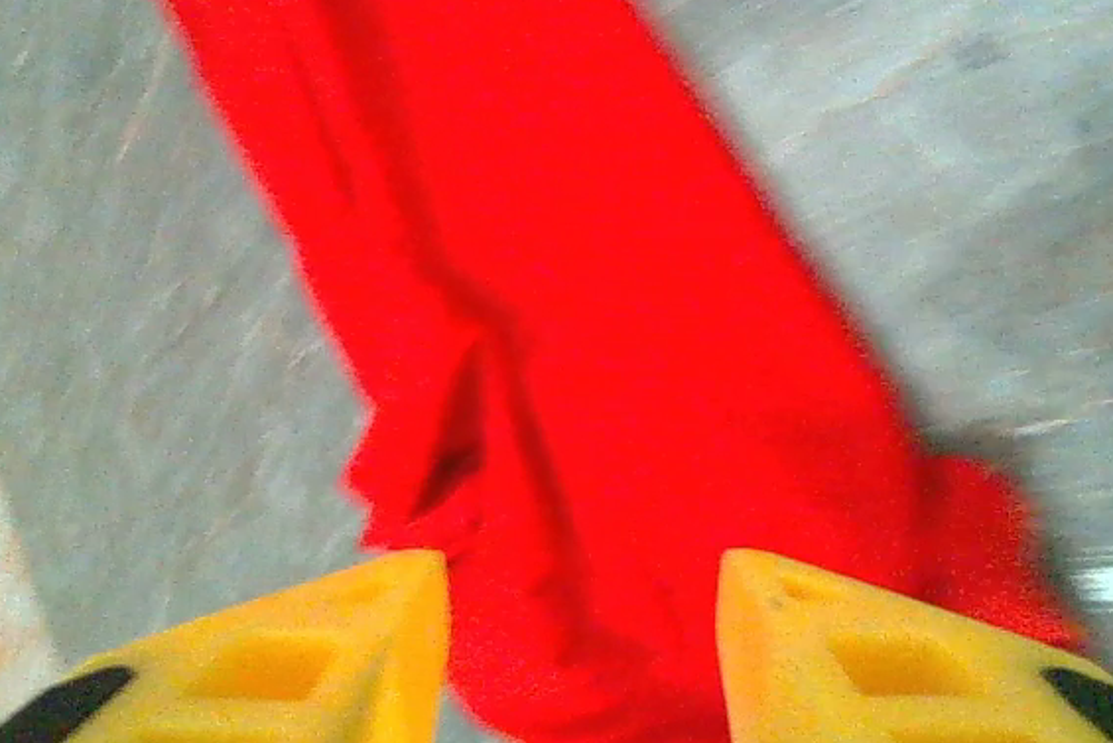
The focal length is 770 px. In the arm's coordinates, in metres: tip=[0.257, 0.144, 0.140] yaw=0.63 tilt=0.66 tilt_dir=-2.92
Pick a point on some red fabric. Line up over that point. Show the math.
Red fabric: pixel (619, 385)
Where the gripper would land: (874, 346)
Gap right in the image ≈ -0.068 m
Gap up in the image ≈ -0.019 m
Image right, in the arm's axes = (cos(yaw), sin(yaw)) = (cos(0.63), sin(0.63)) = (0.808, 0.589)
Image up, in the arm's axes = (-sin(yaw), cos(yaw)) = (-0.589, 0.808)
Move = gap right × image right + gap up × image up = -0.068 × (0.808, 0.589) + (-0.019) × (-0.589, 0.808) = (-0.044, -0.055) m
Goal = tip + move = (0.257, 0.144) + (-0.044, -0.055) = (0.213, 0.089) m
Length of the move = √((-0.044)² + (-0.055)²) = 0.070 m
Lined up before the move (within 0.02 m)? 0.070 ≥ 0.02, so no
